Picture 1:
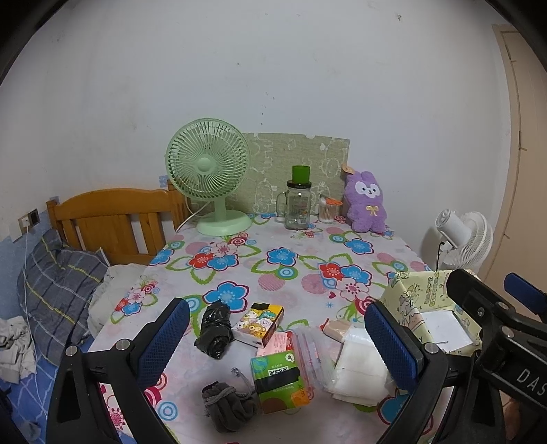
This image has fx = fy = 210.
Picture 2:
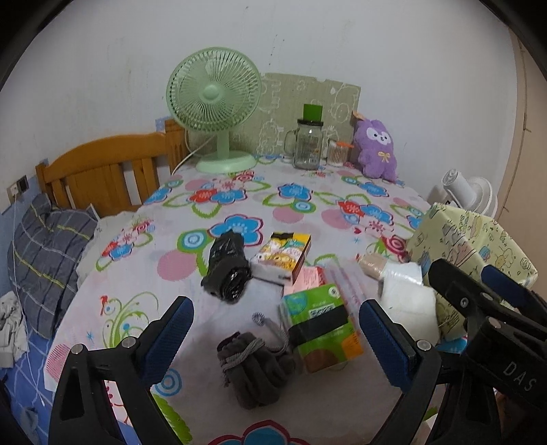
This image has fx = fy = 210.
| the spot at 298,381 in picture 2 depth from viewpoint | 6 inches |
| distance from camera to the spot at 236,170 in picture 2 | 21 inches |
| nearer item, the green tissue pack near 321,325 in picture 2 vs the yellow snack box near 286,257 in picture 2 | the green tissue pack |
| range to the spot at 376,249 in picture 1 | 21 inches |
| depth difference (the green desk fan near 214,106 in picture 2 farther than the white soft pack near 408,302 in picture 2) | 7 inches |
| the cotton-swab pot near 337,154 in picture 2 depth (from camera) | 23 inches |
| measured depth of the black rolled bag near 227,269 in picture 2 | 8 inches |
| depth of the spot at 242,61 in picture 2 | 13 inches |
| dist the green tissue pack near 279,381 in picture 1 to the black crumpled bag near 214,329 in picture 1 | 4 inches |
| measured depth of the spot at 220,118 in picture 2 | 16 inches |
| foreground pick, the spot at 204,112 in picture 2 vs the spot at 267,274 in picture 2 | the spot at 267,274 in picture 2 |
